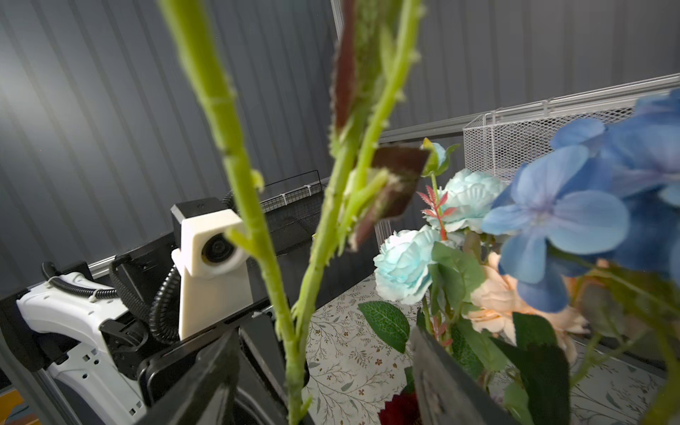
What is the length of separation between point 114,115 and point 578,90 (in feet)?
3.093

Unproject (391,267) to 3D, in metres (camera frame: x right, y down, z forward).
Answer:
(0.052, 0.046, 0.195)

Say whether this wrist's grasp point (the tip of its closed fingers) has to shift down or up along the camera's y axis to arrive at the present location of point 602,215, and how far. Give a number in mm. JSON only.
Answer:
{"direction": "up", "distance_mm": 48}

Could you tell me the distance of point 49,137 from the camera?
1.676 ft

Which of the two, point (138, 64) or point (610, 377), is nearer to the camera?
point (610, 377)

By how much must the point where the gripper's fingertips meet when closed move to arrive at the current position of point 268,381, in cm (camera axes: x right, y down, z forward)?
(-3.1, 3.9, 3.5)

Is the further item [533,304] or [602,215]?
[533,304]

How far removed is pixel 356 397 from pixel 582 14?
76.7 cm

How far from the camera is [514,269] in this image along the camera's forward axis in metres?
0.095

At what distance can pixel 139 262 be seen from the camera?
200 millimetres

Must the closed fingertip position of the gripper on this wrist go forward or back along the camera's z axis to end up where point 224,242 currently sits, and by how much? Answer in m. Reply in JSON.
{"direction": "forward", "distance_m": 0.052}

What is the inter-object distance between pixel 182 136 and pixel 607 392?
1006 millimetres

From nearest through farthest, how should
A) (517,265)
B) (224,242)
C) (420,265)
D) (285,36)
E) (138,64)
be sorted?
(517,265) < (224,242) < (420,265) < (138,64) < (285,36)

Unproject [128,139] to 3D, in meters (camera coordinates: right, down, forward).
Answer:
(-0.478, -0.153, 0.572)

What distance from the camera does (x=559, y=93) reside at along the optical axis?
16.93 inches

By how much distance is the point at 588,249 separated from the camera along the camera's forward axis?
0.074m

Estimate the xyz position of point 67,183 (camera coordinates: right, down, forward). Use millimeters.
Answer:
(-582, -48, 532)

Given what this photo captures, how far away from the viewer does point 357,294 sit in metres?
0.835

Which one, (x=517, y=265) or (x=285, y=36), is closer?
(x=517, y=265)

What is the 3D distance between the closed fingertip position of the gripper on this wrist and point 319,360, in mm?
623

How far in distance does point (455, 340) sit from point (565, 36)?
515 millimetres

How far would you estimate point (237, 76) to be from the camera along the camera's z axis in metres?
0.669

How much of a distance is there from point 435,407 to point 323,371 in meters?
0.608

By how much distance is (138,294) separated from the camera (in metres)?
0.200

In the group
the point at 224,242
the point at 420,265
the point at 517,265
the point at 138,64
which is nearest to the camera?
the point at 517,265

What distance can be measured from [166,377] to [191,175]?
0.602 metres

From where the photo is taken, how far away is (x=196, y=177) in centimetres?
64.8
